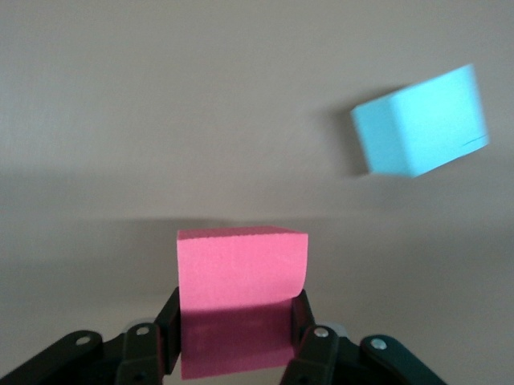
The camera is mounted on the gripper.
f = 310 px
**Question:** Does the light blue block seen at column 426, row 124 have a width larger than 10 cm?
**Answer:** nope

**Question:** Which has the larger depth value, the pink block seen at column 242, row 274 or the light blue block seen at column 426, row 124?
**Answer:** the light blue block

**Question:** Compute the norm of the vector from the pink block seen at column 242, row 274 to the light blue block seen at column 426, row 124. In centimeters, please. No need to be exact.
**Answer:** 16 cm

